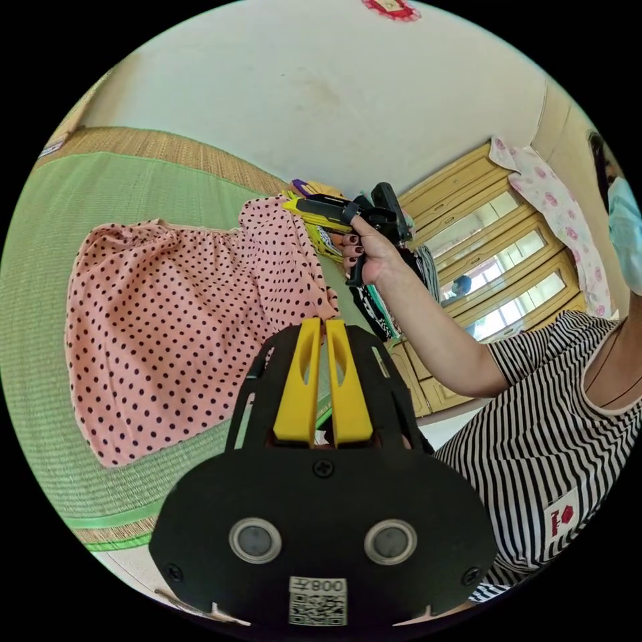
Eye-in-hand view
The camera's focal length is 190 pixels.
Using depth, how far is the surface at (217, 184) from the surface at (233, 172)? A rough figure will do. Roughly 16 cm in a straight line.
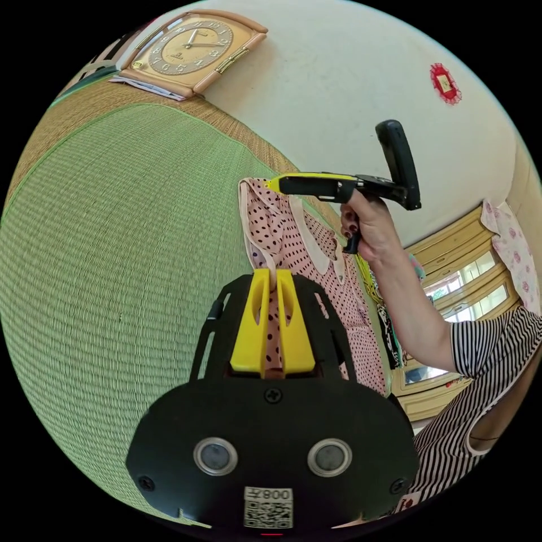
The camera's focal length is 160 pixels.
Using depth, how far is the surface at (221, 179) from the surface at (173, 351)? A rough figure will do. Roughly 26 cm in a straight line.
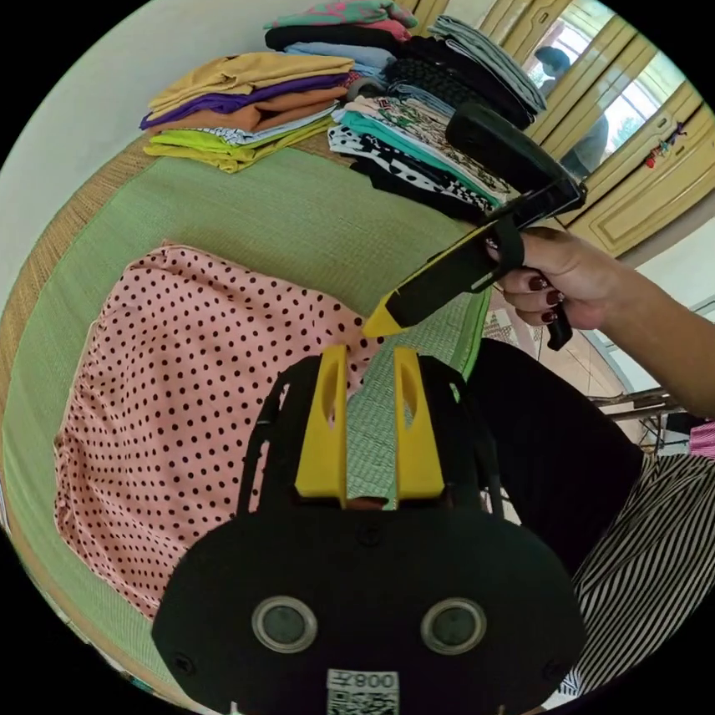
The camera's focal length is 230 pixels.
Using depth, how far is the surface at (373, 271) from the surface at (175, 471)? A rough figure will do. Roughly 32 cm in a straight line.
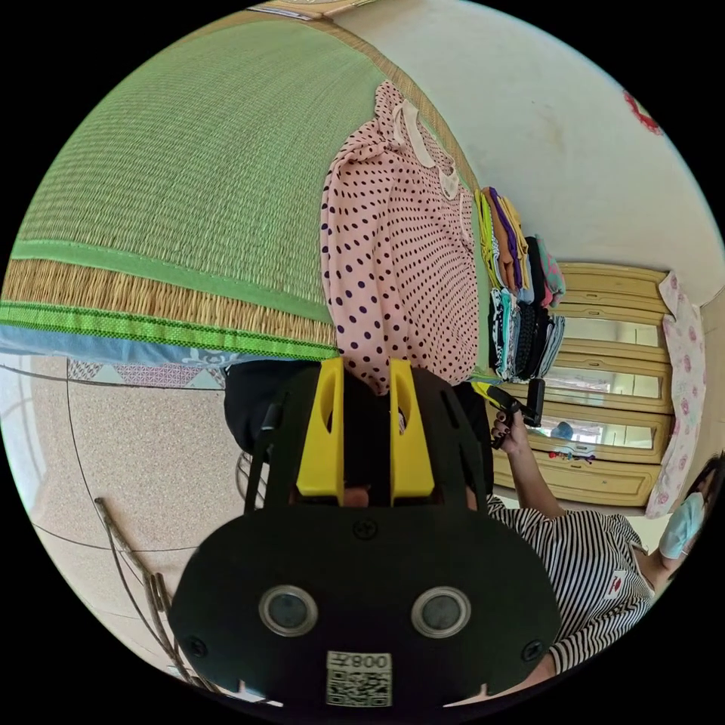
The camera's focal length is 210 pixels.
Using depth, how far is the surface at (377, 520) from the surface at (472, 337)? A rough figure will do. Roughly 55 cm in a straight line.
